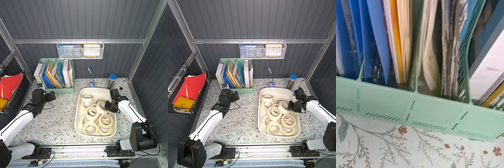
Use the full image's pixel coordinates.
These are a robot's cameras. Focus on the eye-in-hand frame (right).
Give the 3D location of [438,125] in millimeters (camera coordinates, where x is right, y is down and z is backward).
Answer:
(29, 65, -332)

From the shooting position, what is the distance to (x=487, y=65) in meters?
0.294

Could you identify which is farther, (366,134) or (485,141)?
(485,141)

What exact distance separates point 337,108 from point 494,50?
0.245 meters

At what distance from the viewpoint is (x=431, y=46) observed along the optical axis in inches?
11.03

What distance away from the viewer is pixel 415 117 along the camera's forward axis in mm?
319

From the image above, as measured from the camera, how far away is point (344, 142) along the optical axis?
0.297 metres

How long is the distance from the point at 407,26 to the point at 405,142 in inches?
6.68

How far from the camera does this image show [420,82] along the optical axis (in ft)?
1.135

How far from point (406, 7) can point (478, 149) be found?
248mm

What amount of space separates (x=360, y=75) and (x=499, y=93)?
210mm

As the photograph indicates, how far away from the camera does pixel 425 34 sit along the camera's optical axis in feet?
0.866

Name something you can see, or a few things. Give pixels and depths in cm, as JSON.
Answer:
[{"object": "mint-green file organizer", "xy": [395, 109], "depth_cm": 30.3}]

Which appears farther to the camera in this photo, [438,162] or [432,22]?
[438,162]

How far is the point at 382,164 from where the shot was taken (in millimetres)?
293

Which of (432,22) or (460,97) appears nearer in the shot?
(432,22)

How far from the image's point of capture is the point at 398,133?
329mm

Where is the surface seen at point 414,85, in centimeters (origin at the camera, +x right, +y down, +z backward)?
(-1.0, 0.3, -29.0)
